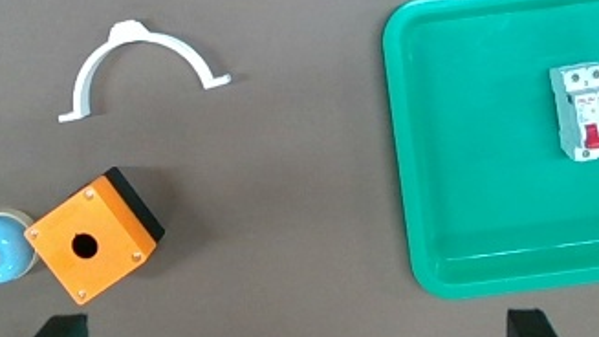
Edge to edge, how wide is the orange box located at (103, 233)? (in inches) I'd estimate 3.6 in.
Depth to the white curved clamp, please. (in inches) About 23.8 in from the camera.
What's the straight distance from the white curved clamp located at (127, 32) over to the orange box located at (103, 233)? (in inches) Close to 6.6 in.
